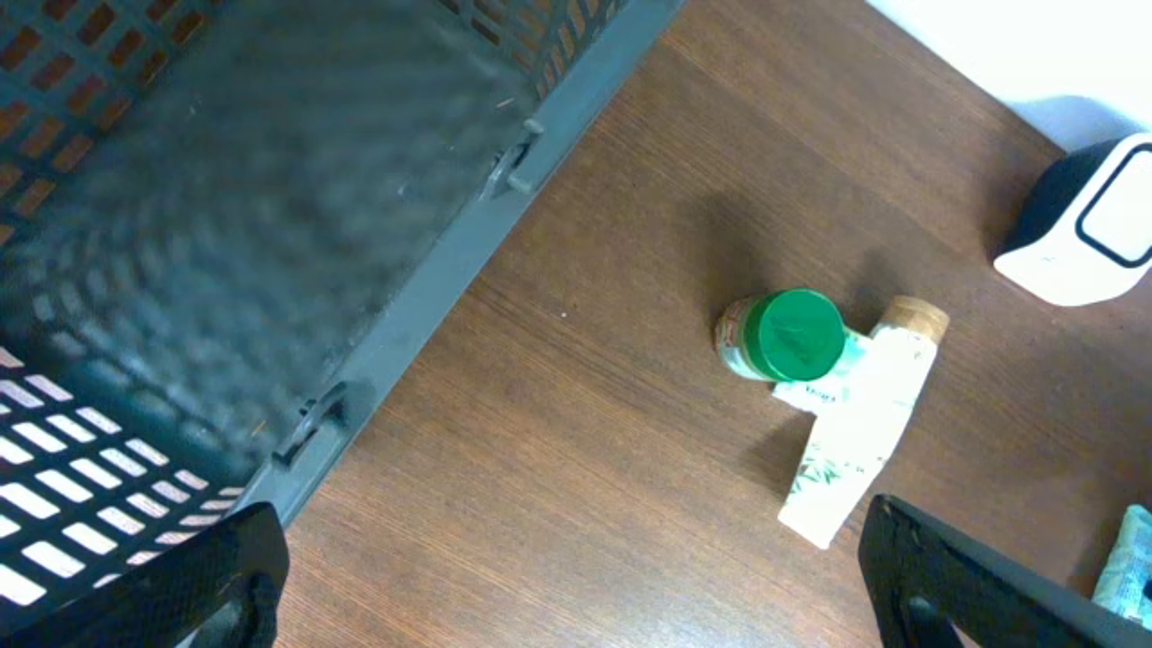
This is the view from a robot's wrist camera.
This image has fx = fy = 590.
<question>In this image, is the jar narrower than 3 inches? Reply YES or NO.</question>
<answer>YES</answer>
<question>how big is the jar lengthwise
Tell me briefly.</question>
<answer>Around 3.8 inches, longest side.</answer>
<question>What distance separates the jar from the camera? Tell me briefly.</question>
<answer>Roughly 16.0 inches from the viewpoint.</answer>
